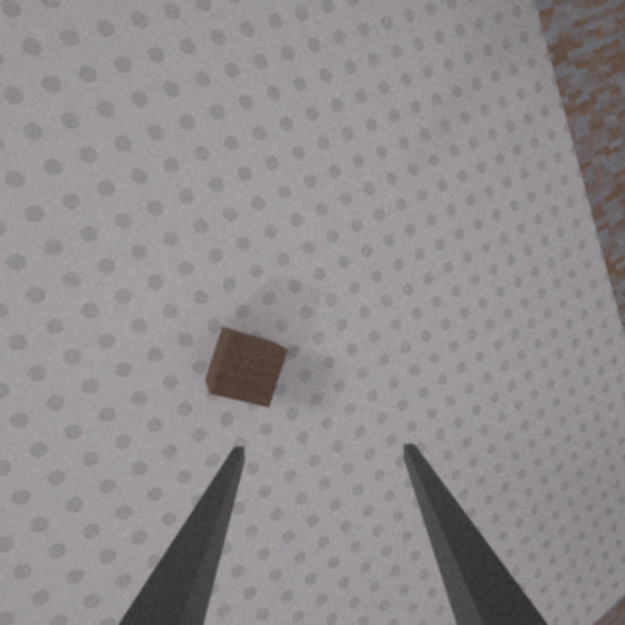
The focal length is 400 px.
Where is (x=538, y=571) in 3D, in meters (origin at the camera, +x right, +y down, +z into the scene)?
(0.183, 0.210, 0.325)

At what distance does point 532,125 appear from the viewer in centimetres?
29.2

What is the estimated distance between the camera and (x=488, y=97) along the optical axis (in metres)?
0.277

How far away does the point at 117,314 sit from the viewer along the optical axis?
210 millimetres

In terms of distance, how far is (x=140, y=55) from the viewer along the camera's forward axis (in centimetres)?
20.5

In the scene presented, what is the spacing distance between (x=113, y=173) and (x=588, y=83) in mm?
1364

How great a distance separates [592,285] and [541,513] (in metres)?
0.187

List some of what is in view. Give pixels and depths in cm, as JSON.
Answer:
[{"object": "block", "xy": [244, 367], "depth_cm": 20.3}]

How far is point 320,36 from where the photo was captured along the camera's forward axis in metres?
0.236

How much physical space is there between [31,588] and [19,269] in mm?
163

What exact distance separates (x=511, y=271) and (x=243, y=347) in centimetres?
20.8

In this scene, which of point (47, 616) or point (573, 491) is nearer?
point (47, 616)

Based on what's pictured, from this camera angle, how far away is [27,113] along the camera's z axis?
0.628ft

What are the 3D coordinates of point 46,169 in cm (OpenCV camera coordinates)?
(-12.9, -7.0, 19.6)

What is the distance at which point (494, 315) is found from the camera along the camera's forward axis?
292 millimetres

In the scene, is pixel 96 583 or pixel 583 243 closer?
pixel 96 583

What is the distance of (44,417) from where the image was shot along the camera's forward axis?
7.98 inches

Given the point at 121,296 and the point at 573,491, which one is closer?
the point at 121,296
